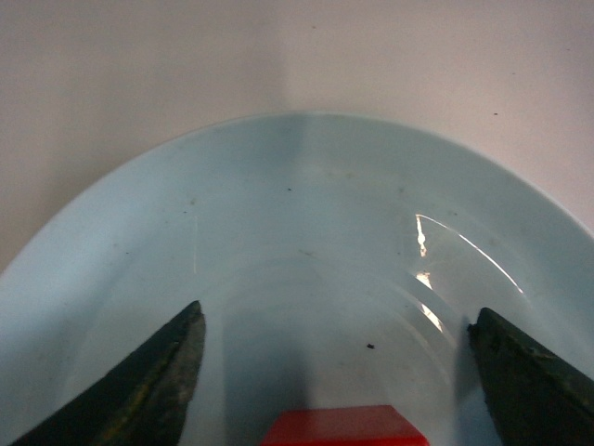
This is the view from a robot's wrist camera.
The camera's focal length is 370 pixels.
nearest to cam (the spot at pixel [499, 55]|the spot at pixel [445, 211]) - The spot at pixel [445, 211].
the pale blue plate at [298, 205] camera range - 117 mm.
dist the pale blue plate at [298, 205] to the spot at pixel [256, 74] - 59 mm.
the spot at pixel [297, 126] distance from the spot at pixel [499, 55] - 85 mm.
